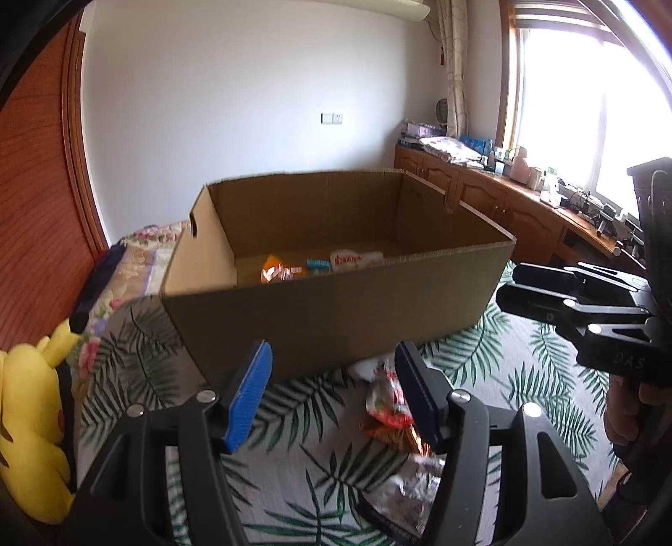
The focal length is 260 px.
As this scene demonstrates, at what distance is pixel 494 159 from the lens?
4.477ft

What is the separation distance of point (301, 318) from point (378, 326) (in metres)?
0.069

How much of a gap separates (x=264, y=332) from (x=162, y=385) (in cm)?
14.4

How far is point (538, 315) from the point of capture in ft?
0.363

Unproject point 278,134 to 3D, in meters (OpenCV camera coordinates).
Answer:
(-0.403, -1.048, 1.631)

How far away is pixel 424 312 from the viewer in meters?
0.216

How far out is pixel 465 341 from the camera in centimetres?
26.4

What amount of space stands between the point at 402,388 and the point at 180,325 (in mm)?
134

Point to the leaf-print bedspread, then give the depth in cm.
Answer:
(504, 378), 21.9 cm

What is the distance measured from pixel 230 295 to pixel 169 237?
1027 mm

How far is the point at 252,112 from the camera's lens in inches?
57.73

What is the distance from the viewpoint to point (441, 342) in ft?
0.864

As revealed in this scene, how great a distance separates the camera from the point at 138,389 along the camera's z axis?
18.7cm

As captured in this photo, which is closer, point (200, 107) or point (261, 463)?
point (261, 463)

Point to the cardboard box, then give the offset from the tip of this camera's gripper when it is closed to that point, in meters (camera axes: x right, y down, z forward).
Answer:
(336, 311), offset (0.002, -0.013, 0.045)

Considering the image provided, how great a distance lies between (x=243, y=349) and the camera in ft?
0.564

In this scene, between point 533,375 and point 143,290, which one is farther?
point 143,290

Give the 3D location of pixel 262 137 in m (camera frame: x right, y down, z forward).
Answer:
(-0.518, -1.013, 1.608)

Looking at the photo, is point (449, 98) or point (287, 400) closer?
point (287, 400)
